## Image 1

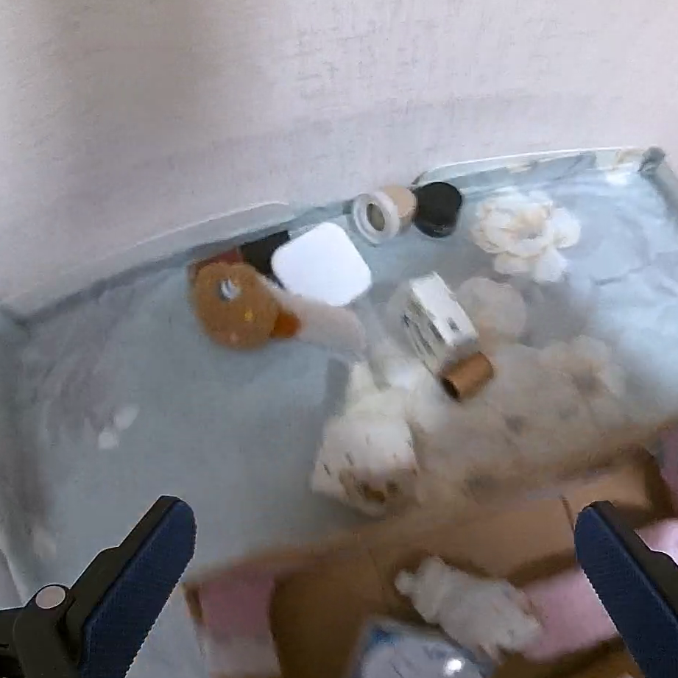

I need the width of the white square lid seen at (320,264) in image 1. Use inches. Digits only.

2.2

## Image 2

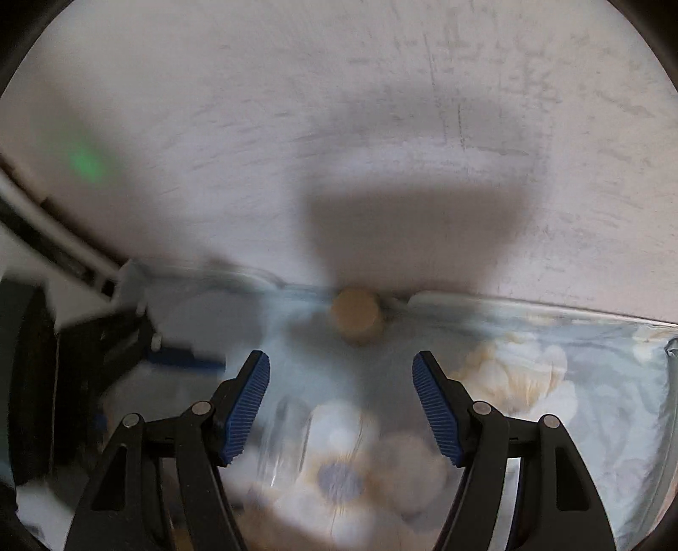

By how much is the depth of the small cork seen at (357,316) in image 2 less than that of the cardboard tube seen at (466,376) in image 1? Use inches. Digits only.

3.7

